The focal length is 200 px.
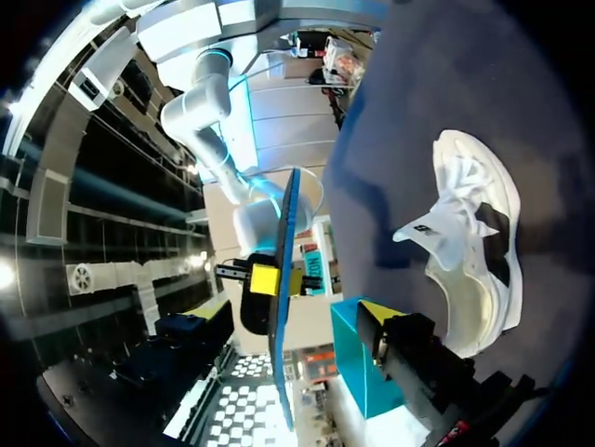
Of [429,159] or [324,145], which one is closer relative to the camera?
[429,159]

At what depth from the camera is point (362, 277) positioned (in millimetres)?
706

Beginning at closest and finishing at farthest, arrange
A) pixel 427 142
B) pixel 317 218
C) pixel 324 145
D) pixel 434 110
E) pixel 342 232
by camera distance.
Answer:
pixel 434 110
pixel 427 142
pixel 342 232
pixel 317 218
pixel 324 145

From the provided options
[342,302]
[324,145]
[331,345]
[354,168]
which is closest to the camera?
[354,168]

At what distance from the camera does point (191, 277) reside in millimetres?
6040

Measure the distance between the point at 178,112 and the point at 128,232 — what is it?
5031mm

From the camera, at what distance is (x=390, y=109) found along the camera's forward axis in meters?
0.35

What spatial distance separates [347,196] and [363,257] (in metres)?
0.24

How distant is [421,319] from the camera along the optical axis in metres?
0.06

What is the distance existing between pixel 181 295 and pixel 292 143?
5806 millimetres

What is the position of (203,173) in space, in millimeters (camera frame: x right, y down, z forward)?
(-1022, -600, 1941)

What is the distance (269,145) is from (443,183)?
7.804 feet

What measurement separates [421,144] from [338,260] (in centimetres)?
80.5

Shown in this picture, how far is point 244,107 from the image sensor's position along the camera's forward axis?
1.67 metres

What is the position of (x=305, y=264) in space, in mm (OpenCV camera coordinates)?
(89, 336, 1827)

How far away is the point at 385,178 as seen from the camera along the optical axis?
448 mm

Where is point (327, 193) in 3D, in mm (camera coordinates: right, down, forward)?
(172, -189, 1046)

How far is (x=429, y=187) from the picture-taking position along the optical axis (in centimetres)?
29.6

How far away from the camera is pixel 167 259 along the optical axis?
4.96 meters

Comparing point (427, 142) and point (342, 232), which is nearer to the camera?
point (427, 142)

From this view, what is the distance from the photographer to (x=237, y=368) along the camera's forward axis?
6259 mm

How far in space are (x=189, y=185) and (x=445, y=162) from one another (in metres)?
7.43

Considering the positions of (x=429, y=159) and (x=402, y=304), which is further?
(x=402, y=304)
